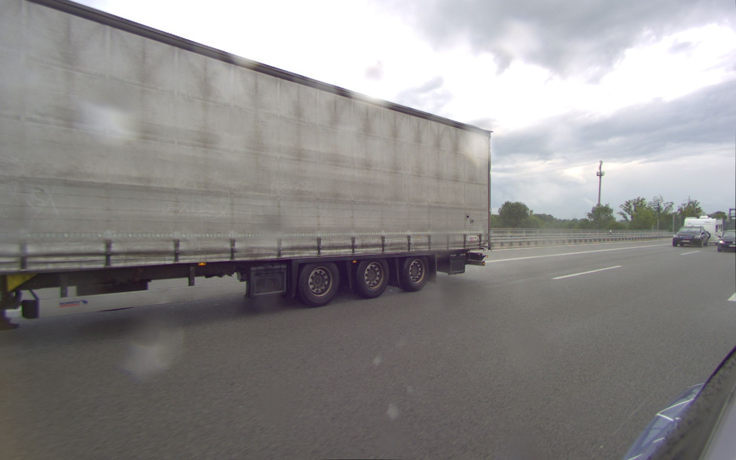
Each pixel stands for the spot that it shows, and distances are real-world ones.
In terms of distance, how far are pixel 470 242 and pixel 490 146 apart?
2616 mm

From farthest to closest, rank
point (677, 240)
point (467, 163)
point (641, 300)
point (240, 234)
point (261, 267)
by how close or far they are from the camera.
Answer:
point (677, 240) → point (467, 163) → point (641, 300) → point (261, 267) → point (240, 234)

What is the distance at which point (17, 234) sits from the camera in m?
4.15

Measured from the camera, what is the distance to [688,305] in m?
7.13

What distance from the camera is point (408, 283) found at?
27.4ft

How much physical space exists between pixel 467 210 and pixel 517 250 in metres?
13.9

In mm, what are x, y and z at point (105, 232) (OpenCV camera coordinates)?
(-3173, 84, 4690)

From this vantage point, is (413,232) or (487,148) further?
(487,148)

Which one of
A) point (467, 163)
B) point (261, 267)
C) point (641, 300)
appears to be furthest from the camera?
point (467, 163)

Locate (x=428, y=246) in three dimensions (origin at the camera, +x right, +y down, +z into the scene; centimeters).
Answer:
(149, 45, 867)

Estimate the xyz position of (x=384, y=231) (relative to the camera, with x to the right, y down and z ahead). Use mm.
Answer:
(433, 119, 7774)

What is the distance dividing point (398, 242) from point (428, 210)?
1.24 metres

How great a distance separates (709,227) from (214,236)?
1780 inches

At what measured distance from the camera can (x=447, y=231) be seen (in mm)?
9119

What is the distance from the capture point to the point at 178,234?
524 cm

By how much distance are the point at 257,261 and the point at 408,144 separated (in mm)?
4110

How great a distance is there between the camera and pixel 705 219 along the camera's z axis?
117ft

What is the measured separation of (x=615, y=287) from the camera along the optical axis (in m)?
9.09

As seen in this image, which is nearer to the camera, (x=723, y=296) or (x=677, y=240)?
(x=723, y=296)

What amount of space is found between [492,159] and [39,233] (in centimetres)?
961

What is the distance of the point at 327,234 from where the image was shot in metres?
6.87

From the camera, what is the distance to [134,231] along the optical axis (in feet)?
16.4

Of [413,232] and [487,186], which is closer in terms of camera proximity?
[413,232]
